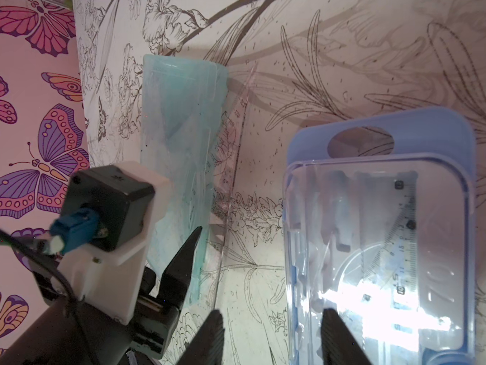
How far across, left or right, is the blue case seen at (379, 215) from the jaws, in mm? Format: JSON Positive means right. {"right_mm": 58}
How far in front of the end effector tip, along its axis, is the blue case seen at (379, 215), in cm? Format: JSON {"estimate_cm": 4.9}
